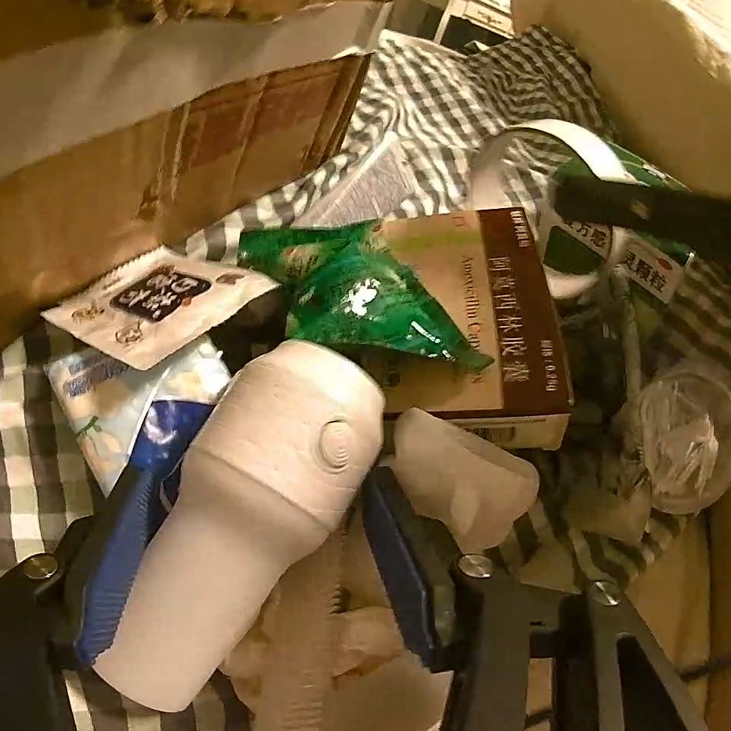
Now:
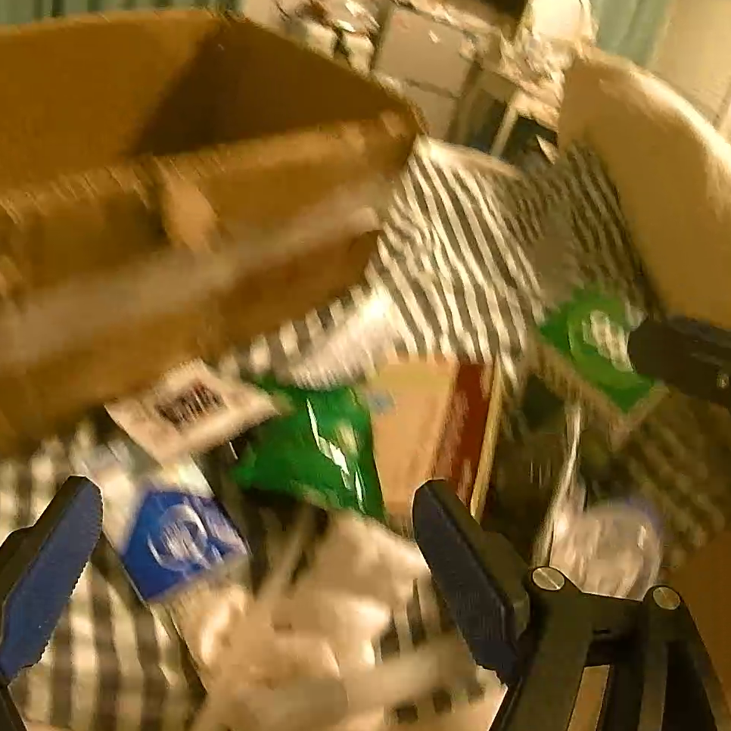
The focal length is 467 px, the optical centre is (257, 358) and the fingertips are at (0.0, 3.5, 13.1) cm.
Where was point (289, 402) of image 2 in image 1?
[310, 251]
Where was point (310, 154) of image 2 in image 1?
out of view
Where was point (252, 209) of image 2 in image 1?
out of view
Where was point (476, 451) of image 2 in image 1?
[545, 308]
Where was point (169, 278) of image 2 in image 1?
[107, 75]
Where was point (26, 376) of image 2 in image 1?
out of view
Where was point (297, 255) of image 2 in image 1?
[277, 81]
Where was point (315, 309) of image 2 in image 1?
[294, 182]
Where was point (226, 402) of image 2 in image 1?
[210, 280]
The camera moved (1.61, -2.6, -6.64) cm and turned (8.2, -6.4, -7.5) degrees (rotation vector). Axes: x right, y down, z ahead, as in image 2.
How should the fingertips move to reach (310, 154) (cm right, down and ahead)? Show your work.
Same point in image 1: out of view, so can't triangulate
Depth ≈ 16.2 cm
Right of the camera ≈ 2.0 cm
Down from the camera ≈ -7.6 cm
From the fingertips = (right, down, depth) - fingertips = (2.0, -7.6, 16.2) - (0.0, 3.5, 13.1) = (2.0, -11.1, 3.1) cm
Would the fingertips close on that exact spot? no
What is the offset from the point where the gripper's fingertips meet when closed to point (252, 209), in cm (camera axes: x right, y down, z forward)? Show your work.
Same point in image 1: out of view, so can't triangulate
Depth ≈ 16.5 cm
Right of the camera = (x - centre x) * depth / focal length = (252 - 257) * 16.5 / 467 = -0.2 cm
Down from the camera = (y - centre y) * depth / focal length = (209 - 358) * 16.5 / 467 = -5.3 cm
From the fingertips = (right, down, depth) - fingertips = (-0.2, -5.3, 16.5) - (0.0, 3.5, 13.1) = (-0.2, -8.8, 3.4) cm
Would the fingertips close on that exact spot? no
